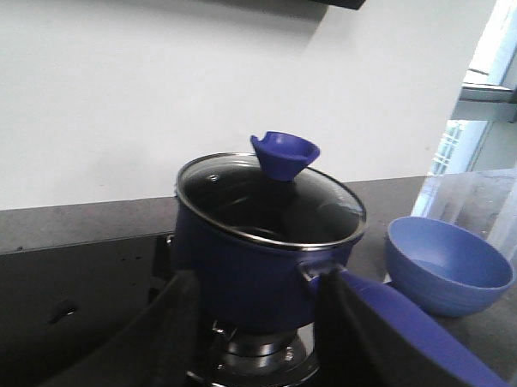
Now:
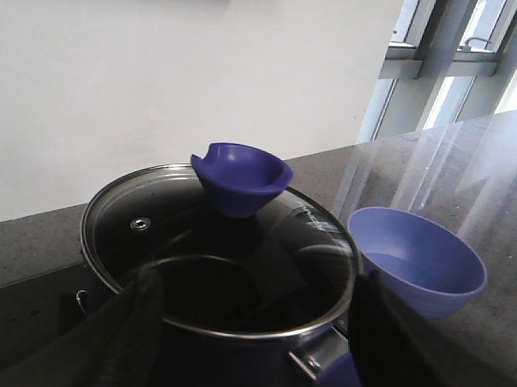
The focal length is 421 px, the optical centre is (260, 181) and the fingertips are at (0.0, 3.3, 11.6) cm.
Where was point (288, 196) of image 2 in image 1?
[319, 175]
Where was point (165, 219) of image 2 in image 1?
[230, 186]
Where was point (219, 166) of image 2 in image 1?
[270, 145]
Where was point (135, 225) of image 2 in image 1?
[210, 178]
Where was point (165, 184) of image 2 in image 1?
[235, 166]
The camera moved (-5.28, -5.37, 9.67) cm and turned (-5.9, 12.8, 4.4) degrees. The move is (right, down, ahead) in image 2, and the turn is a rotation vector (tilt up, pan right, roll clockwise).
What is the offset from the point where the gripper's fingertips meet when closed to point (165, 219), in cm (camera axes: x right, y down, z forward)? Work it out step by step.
Match in image 1: (230, 186)
Lens distortion: small
Without the rotation = (230, 186) rotated by (5.9, -12.8, -4.4) degrees = (131, 148)
Disparity in y = 148 − 219 = -71 px
Pixels from centre = 148 − 181 = -33 px
Depth = (focal length × move down − pixels from centre × move ahead) / disparity = (421 × (-5.37) − (-33) × 9.67) / (-71) = (-2260.77 − (-319.11)) / (-71) = -1941.66 / (-71) = 27.3 cm
Right of the camera = (x − centre x) × depth / focal length = (165 − 260) × 27.3 / 421 = -6.2 cm
Down from the camera = (y − centre y) × depth / focal length = (219 − 181) × 27.3 / 421 = 2.5 cm
From the fingertips = (right, down, depth) − fingertips = (-6.2, 2.5, 27.3) − (0.0, 3.3, 11.6) = (-6.2, -0.8, 15.7) cm
Between the fingers? no
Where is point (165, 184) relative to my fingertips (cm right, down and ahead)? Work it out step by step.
Match in image 1: (235, 166)
Lens distortion: small
Without the rotation = (235, 166) rotated by (5.9, -12.8, -4.4) degrees = (134, 126)
Disparity in y = 126 − 184 = -58 px
Pixels from centre = 126 − 181 = -55 px
Depth = (focal length × move down − pixels from centre × move ahead) / disparity = (421 × (-5.37) − (-55) × 9.67) / (-58) = (-2260.77 − (-531.85)) / (-58) = -1728.92 / (-58) = 29.8 cm
Right of the camera = (x − centre x) × depth / focal length = (165 − 260) × 29.8 / 421 = -6.7 cm
Down from the camera = (y − centre y) × depth / focal length = (184 − 181) × 29.8 / 421 = 0.2 cm
From the fingertips = (right, down, depth) − fingertips = (-6.7, 0.2, 29.8) − (0.0, 3.3, 11.6) = (-6.7, -3.1, 18.2) cm
Between the fingers? no
